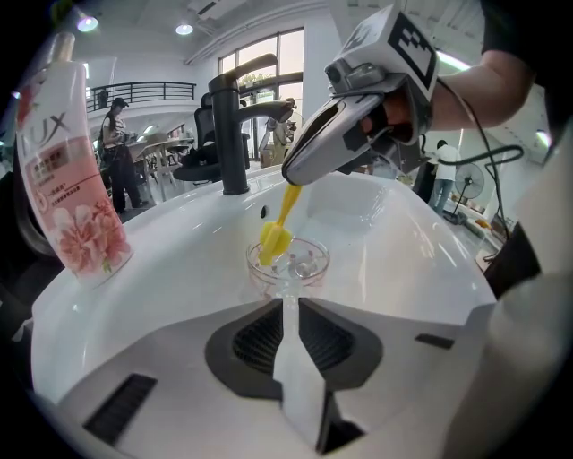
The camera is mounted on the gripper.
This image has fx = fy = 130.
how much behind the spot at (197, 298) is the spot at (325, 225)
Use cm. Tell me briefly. 24.4 centimetres behind.
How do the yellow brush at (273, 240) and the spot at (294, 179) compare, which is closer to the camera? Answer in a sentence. The spot at (294, 179) is closer.
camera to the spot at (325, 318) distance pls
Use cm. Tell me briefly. Somewhere near 6.9 centimetres.
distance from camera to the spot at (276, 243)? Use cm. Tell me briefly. 16.2 centimetres.
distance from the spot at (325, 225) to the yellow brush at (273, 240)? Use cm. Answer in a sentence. I'd say 22.9 centimetres.
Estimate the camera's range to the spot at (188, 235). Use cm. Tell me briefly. 11.9 centimetres.
